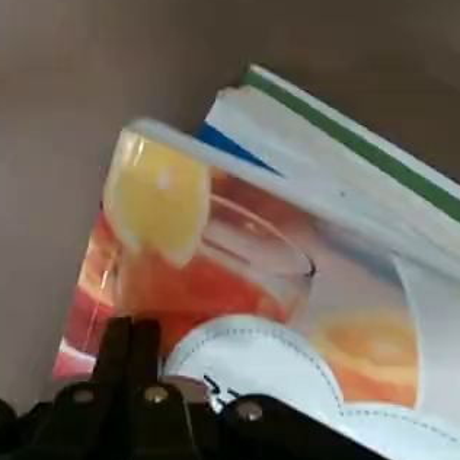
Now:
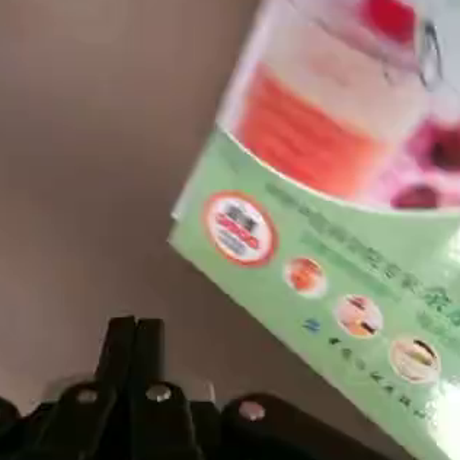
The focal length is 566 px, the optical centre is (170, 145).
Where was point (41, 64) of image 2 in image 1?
out of view
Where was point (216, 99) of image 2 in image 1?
hidden
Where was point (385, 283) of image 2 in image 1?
out of view
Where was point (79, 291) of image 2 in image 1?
out of view
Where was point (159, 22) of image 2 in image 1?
out of view
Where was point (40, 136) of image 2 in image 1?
out of view
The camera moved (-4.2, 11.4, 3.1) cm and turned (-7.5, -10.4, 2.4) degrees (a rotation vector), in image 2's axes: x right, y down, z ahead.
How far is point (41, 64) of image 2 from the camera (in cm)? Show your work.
In image 1: out of view, so can't triangulate
Depth by eye ~ 32.0 cm
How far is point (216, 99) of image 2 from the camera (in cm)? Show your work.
In image 1: hidden, so can't triangulate
Depth by eye ~ 26.0 cm
